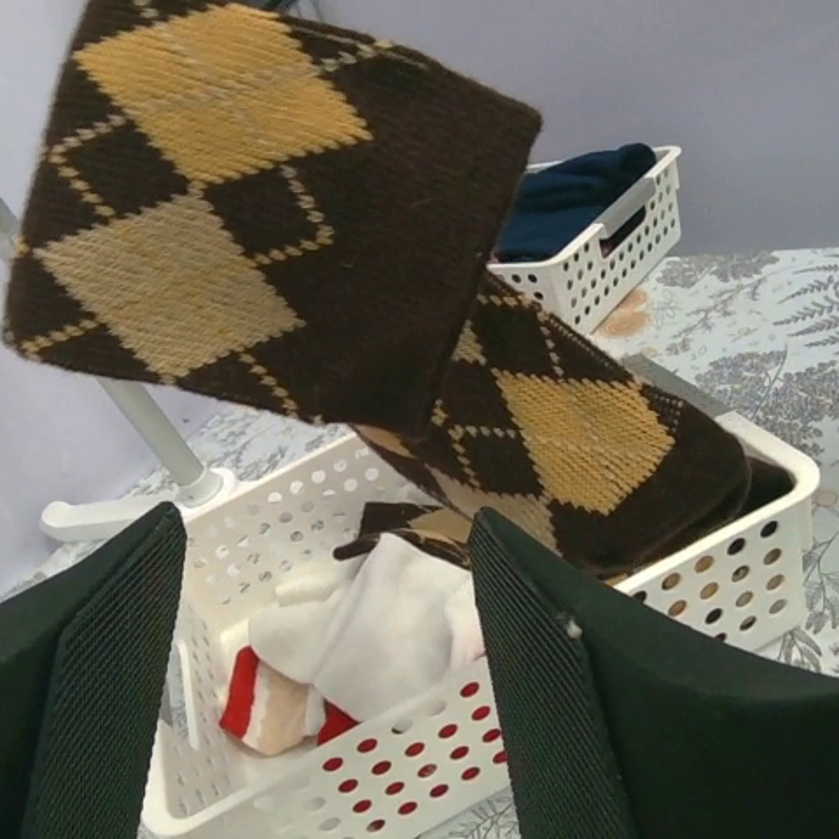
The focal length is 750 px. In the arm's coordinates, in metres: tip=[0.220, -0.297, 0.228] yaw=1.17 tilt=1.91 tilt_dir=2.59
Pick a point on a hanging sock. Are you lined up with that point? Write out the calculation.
Hanging sock: at (263, 212)
Where the gripper would land, going straight down: below the image
Offset right in the image ≈ 0.008 m
Offset up in the image ≈ 0.025 m
Image right, in the arm's axes = (cos(yaw), sin(yaw)) = (cos(1.17), sin(1.17)) = (0.390, 0.921)
Image up, in the arm's axes = (-sin(yaw), cos(yaw)) = (-0.921, 0.390)
Move = offset right × image right + offset up × image up = 0.008 × (0.390, 0.921) + 0.025 × (-0.921, 0.390) = (-0.020, 0.017) m
Goal = tip + move = (0.220, -0.297) + (-0.020, 0.017) = (0.200, -0.280) m
Length of the move = √((-0.020)² + 0.017²) = 0.026 m
Lined up (within 0.02 m)? 0.026 ≥ 0.02, so no
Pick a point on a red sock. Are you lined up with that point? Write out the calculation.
Red sock: at (249, 689)
Where the gripper would land, going straight down: below the image
Offset right in the image ≈ -0.134 m
Offset up in the image ≈ 0.172 m
Image right, in the arm's axes = (cos(yaw), sin(yaw)) = (cos(1.17), sin(1.17)) = (0.390, 0.921)
Image up, in the arm's axes = (-sin(yaw), cos(yaw)) = (-0.921, 0.390)
Move = offset right × image right + offset up × image up = -0.134 × (0.390, 0.921) + 0.172 × (-0.921, 0.390) = (-0.211, -0.056) m
Goal = tip + move = (0.220, -0.297) + (-0.211, -0.056) = (0.009, -0.353) m
Length of the move = √((-0.211)² + (-0.056)²) = 0.218 m
Lined up (within 0.02 m)? 0.218 ≥ 0.02, so no
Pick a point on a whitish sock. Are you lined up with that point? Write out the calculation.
Whitish sock: at (381, 619)
Where the gripper would land, going straight down: below the image
Offset right in the image ≈ -0.044 m
Offset up in the image ≈ 0.161 m
Image right, in the arm's axes = (cos(yaw), sin(yaw)) = (cos(1.17), sin(1.17)) = (0.390, 0.921)
Image up, in the arm's axes = (-sin(yaw), cos(yaw)) = (-0.921, 0.390)
Move = offset right × image right + offset up × image up = -0.044 × (0.390, 0.921) + 0.161 × (-0.921, 0.390) = (-0.165, 0.022) m
Goal = tip + move = (0.220, -0.297) + (-0.165, 0.022) = (0.055, -0.275) m
Length of the move = √((-0.165)² + 0.022²) = 0.166 m
Lined up (within 0.02 m)? 0.166 ≥ 0.02, so no
